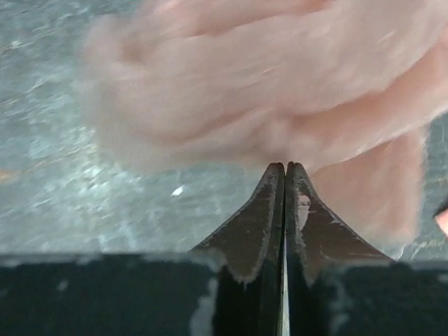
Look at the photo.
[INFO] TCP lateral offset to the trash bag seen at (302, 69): 0.006 m right
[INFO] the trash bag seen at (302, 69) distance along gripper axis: 0.026 m
